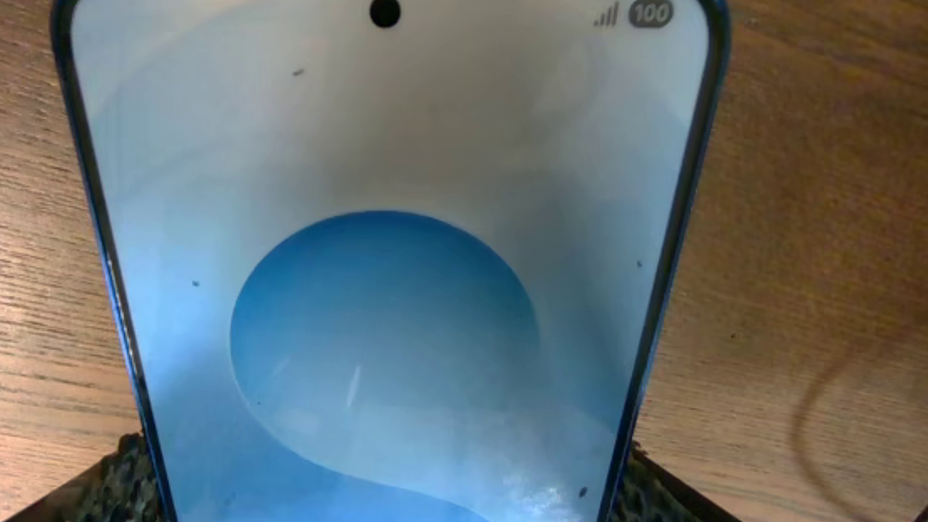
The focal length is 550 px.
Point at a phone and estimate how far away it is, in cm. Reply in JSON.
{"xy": [390, 154], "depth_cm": 6.5}
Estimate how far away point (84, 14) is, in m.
0.06
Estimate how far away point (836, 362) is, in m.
0.18
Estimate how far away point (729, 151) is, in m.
0.14
